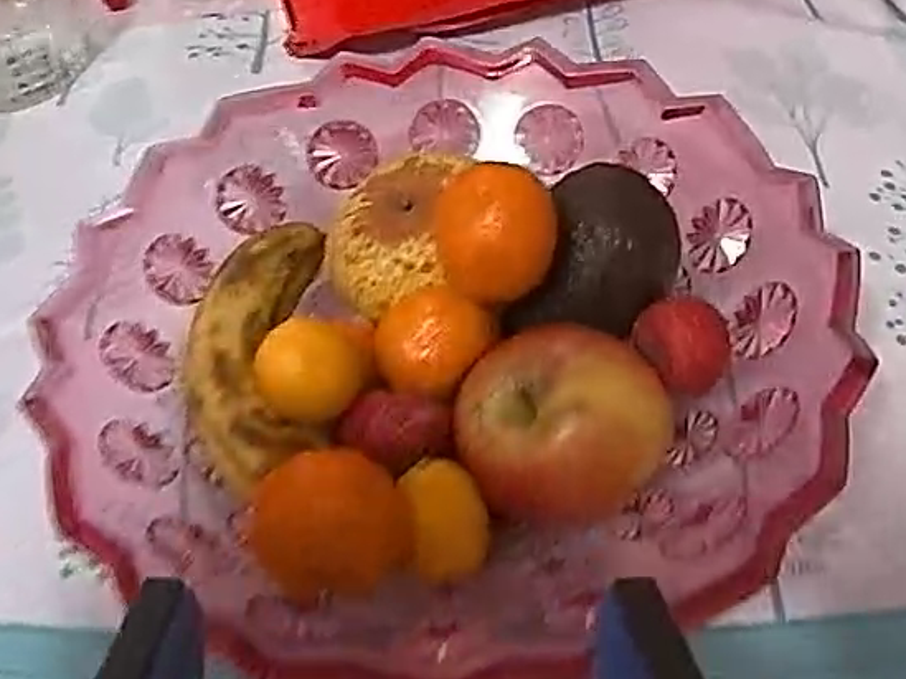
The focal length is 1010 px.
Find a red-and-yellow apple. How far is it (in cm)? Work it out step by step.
Location: (561, 413)
Opposite edges: (456, 423), (672, 423)
Span in the image = 672 - 456 = 216 px
Physical span ~ 6.7 cm
Depth = focal length * physical span / span in the image = 1010 * 6.7 / 216 = 31.3 cm
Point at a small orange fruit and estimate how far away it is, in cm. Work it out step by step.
Location: (497, 220)
Opposite edges: (495, 162), (495, 304)
Span in the image = 304 - 162 = 142 px
Physical span ~ 4.5 cm
Depth = focal length * physical span / span in the image = 1010 * 4.5 / 142 = 32.0 cm
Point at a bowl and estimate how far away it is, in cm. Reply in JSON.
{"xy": [764, 451], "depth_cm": 29.2}
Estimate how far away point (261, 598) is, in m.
0.285
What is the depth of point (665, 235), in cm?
33.7
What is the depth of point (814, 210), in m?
0.327
